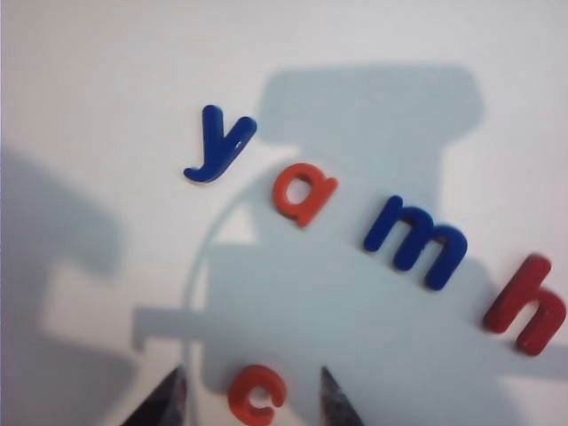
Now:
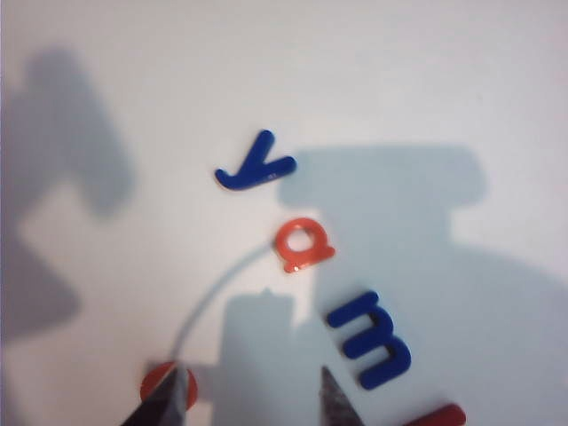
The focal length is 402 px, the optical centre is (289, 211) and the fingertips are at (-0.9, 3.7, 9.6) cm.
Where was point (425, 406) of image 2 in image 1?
[503, 275]
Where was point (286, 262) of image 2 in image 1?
[296, 218]
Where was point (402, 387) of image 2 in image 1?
[472, 266]
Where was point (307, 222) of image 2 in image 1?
[298, 167]
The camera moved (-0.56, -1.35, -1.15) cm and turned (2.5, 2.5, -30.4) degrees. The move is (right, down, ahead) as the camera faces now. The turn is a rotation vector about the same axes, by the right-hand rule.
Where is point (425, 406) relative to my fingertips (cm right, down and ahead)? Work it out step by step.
Same point in image 1: (503, 275)
Lens distortion: small
Without the rotation = (503, 275) rotated by (-2.5, -2.5, 30.4) degrees = (419, 386)
Shift in y = 386 - 406 = -20 px
Pixels from centre = 386 - 211 = 175 px
Depth = (focal length * move down - pixels from centre * move ahead) / shift = (402 * (-1.35) - 175 * (-1.15)) / (-20) = (-542.7 - (-201.25)) / (-20) = -341.45 / (-20) = 17.1 cm
Right of the camera = (x - centre x) * depth / focal length = (425 - 289) * 17.1 / 402 = 5.8 cm
Down from the camera = (y - centre y) * depth / focal length = (406 - 211) * 17.1 / 402 = 8.3 cm
Offset = (right, down, depth) - fingertips = (5.8, 8.3, 17.1) - (-0.9, 3.7, 9.6) = (6.7, 4.6, 7.5) cm
Would closing now pinch that exact spot? no
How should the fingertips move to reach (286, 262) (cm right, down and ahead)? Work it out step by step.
Same point in image 1: (296, 218)
Lens distortion: small
Without the rotation = (296, 218) rotated by (-2.5, -2.5, 30.4) degrees = (270, 233)
Shift in y = 233 - 262 = -29 px
Pixels from centre = 233 - 211 = 22 px
Depth = (focal length * move down - pixels from centre * move ahead) / shift = (402 * (-1.35) - 22 * (-1.15)) / (-29) = (-542.7 - (-25.3)) / (-29) = -517.4 / (-29) = 17.8 cm
Right of the camera = (x - centre x) * depth / focal length = (286 - 289) * 17.8 / 402 = -0.1 cm
Down from the camera = (y - centre y) * depth / focal length = (262 - 211) * 17.8 / 402 = 2.3 cm
Offset = (right, down, depth) - fingertips = (-0.1, 2.3, 17.8) - (-0.9, 3.7, 9.6) = (0.8, -1.4, 8.2) cm
Would closing now pinch that exact spot? no
